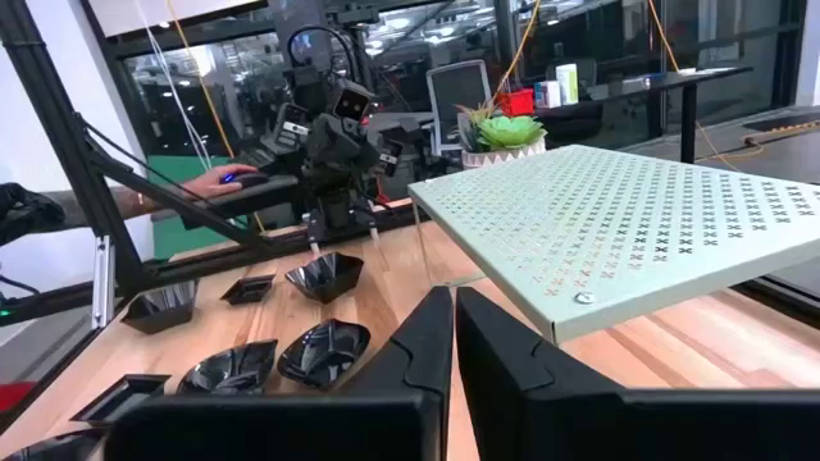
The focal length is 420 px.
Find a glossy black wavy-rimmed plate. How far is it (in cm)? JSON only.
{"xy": [328, 347], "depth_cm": 39.0}
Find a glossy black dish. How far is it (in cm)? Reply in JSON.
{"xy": [323, 279], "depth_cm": 57.2}
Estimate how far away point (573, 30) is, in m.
3.098
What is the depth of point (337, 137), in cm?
53.6
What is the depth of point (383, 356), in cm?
6.8
